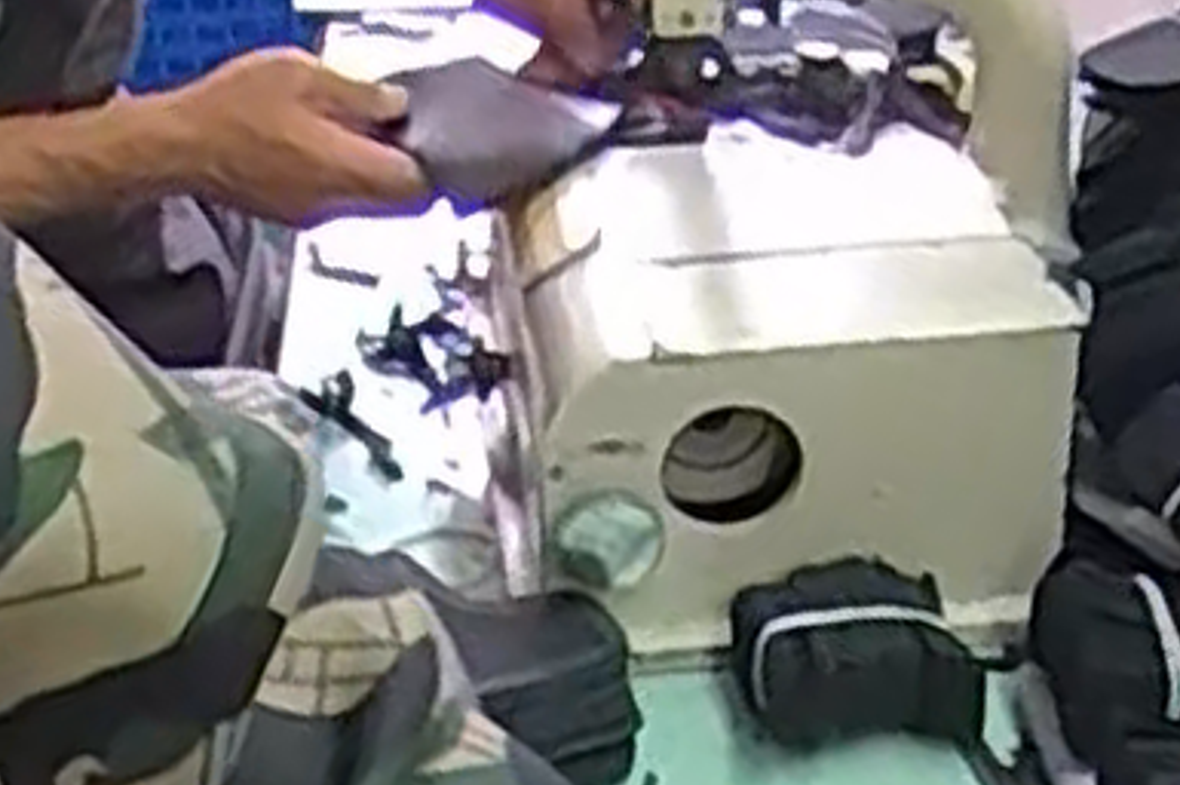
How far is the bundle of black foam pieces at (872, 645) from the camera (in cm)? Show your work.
Endpoints: (727, 667), (986, 667)
Real span ≈ 10.6 cm
Span in the image = 986 - 727 = 259 px
Focal length ≈ 2130 px
Depth = focal length × real span / span in the image = 2130 × 10.6 / 259 = 87.2 cm
